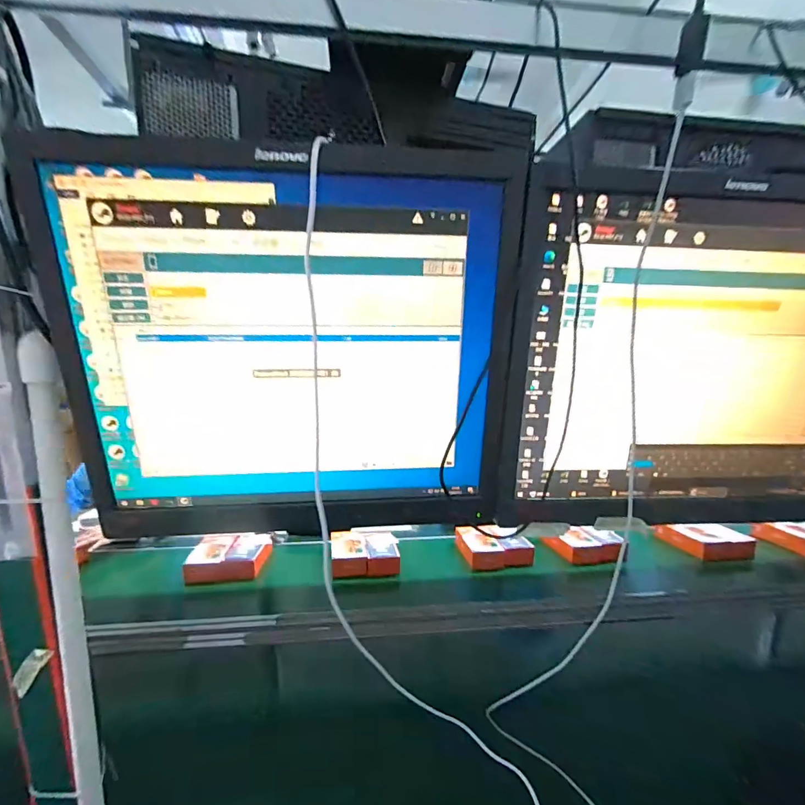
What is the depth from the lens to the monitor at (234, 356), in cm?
35.8
